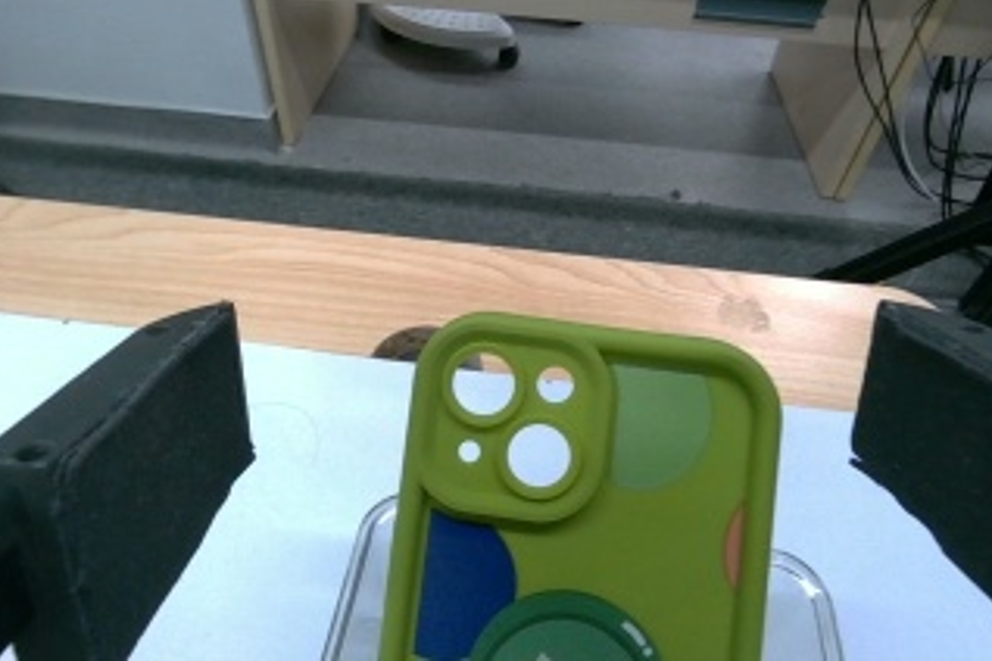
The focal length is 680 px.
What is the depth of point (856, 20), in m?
1.16
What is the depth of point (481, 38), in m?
1.69
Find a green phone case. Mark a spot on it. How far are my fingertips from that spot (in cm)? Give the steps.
Where the fingertips would meet: at (544, 325), depth ≈ 11.2 cm
Green phone case: at (581, 516), depth ≈ 14.1 cm
Ahead = object depth - fingertip depth = 14.1 - 11.2 = 2.9 cm
Right of the fingertips ≈ 1.0 cm
Down from the fingertips ≈ 4.2 cm
Total distance = sqrt(ahead^2 + right^2 + down^2) = sqrt(2.9^2 + 1.0^2 + 4.2^2) = 5.2 cm
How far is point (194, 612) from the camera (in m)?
0.20
